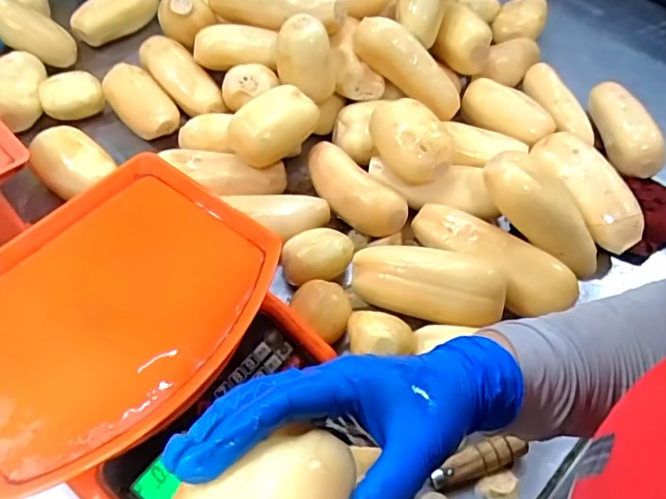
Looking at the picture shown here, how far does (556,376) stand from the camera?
0.317 metres

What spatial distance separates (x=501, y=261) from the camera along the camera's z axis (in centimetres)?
57.7

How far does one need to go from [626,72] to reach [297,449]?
94.3 cm

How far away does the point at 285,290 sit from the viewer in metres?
0.622

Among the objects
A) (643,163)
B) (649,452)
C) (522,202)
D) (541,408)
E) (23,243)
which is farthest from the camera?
(643,163)

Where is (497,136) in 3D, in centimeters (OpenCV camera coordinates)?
(22.0, -15.1, 71.9)

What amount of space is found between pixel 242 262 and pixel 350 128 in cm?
27.8

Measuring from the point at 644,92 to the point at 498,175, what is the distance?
1.539 ft

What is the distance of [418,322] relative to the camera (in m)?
0.582

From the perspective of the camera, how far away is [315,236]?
59.5cm

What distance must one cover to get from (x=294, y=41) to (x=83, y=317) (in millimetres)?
397

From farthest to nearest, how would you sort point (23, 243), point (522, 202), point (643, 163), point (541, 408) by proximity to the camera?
point (643, 163) → point (522, 202) → point (23, 243) → point (541, 408)

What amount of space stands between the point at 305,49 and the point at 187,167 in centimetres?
20.1

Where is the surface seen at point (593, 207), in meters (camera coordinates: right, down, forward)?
(0.309, -0.050, 0.634)

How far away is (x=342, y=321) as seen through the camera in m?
0.556

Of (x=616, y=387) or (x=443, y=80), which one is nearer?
(x=616, y=387)

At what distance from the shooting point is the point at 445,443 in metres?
0.269

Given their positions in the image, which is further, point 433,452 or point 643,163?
point 643,163

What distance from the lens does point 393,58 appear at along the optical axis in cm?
68.7

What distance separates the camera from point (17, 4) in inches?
31.26

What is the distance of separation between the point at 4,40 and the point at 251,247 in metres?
0.557

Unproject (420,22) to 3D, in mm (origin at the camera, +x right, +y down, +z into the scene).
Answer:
(121, -314, 749)

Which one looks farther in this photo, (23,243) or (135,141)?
(135,141)
